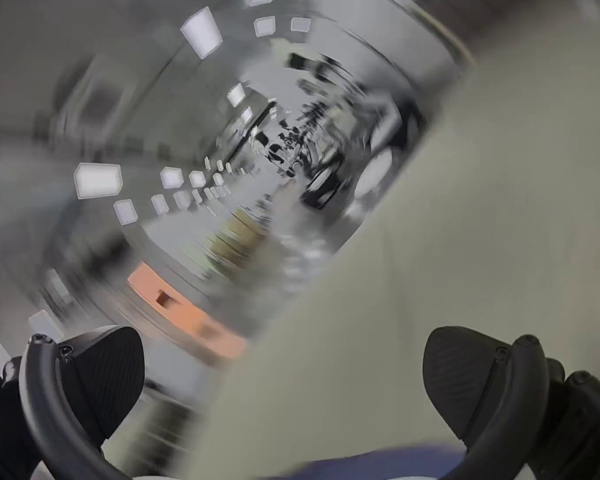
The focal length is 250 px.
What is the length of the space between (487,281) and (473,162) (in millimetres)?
463

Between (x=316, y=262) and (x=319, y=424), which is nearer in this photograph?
(x=319, y=424)

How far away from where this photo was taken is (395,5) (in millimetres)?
1626

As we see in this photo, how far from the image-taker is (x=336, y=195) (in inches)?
148.04

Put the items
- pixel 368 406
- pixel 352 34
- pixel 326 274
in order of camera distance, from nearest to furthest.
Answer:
pixel 368 406
pixel 326 274
pixel 352 34

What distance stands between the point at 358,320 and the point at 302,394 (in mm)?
219

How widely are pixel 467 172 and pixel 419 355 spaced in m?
0.573

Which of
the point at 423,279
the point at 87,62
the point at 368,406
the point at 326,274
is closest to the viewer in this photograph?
the point at 368,406

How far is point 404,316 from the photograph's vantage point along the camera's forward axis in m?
0.488

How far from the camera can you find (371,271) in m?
0.716

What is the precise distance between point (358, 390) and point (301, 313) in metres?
0.430

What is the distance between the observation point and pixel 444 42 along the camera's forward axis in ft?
5.616

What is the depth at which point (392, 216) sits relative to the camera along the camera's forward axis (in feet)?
2.860

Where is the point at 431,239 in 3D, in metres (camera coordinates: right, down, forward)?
(0.343, 0.006, 0.599)

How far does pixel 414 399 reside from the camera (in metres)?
0.321

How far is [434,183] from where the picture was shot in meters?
0.782

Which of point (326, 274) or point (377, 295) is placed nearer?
point (377, 295)

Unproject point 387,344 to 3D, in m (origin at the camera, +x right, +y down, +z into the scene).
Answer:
(0.177, 0.214, 0.462)

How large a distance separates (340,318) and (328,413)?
0.910ft

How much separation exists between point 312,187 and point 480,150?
3.163 m

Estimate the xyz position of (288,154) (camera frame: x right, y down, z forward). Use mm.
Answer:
(-168, -1288, 3593)

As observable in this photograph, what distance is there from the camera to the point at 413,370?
0.370 m

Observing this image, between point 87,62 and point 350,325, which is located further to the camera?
point 87,62
